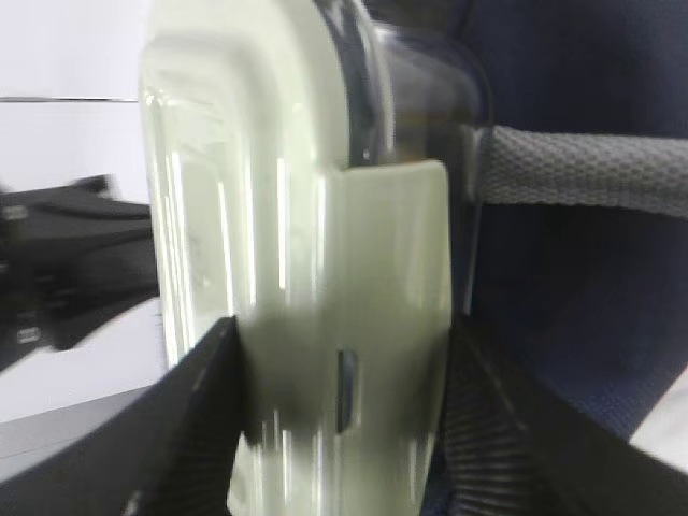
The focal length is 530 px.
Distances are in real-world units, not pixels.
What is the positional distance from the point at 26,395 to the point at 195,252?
664 mm

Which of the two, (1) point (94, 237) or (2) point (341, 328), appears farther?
(1) point (94, 237)

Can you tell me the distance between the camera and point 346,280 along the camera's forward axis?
88mm

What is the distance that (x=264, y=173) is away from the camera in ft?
0.300

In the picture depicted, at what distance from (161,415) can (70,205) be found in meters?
0.179

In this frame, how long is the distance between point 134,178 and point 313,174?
655 mm

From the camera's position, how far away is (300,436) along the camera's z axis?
0.104 metres

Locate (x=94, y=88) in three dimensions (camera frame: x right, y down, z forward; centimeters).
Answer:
(-29.5, -17.5, 62.1)

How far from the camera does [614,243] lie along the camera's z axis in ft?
0.501

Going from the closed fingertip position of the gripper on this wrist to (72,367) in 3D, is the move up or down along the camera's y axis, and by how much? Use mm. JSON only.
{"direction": "down", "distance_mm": 139}

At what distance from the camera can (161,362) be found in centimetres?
75.1

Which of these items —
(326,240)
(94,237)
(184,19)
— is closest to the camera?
(326,240)

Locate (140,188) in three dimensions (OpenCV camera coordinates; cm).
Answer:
(-26.7, -6.4, 68.5)

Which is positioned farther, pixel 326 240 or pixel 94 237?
pixel 94 237

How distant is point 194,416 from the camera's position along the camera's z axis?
0.265 ft

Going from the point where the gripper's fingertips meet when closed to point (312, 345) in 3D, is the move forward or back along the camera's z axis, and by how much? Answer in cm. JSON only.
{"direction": "back", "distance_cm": 2.8}

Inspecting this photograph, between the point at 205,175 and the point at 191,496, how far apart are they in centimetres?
6.0

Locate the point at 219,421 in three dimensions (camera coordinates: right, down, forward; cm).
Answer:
(-2.3, 3.3, 9.5)

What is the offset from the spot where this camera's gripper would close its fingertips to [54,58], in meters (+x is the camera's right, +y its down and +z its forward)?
(-0.321, -0.223, 0.465)

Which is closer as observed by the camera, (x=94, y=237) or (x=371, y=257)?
(x=371, y=257)

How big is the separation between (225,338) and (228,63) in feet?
0.168

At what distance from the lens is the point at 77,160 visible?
24.90 inches

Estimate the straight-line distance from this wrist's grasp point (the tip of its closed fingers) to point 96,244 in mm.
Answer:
147

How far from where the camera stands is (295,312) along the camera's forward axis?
9.5 cm

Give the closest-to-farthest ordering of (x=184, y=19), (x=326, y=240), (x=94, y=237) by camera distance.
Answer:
(x=326, y=240), (x=184, y=19), (x=94, y=237)

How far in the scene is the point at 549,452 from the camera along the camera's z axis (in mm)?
68

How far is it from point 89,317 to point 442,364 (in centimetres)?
18.1
